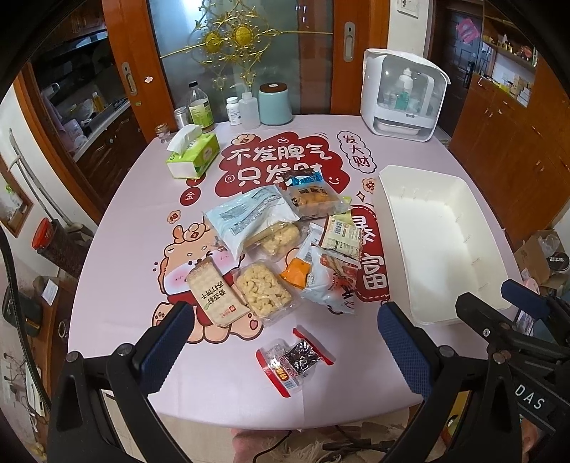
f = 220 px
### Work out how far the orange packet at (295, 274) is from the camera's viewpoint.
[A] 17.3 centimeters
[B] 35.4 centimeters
[B] 35.4 centimeters

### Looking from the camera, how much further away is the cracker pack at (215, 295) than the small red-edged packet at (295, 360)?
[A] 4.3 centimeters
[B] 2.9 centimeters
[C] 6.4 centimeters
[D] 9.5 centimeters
[C] 6.4 centimeters

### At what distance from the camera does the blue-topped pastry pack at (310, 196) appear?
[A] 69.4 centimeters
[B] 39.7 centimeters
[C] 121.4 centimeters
[B] 39.7 centimeters

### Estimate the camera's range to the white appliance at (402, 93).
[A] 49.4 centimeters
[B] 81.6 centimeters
[A] 49.4 centimeters

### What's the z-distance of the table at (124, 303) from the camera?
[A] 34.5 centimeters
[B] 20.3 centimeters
[A] 34.5 centimeters

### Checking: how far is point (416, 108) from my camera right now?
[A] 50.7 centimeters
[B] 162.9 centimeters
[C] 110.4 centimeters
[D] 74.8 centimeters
[A] 50.7 centimeters

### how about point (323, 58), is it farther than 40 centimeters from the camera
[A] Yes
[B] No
[A] Yes

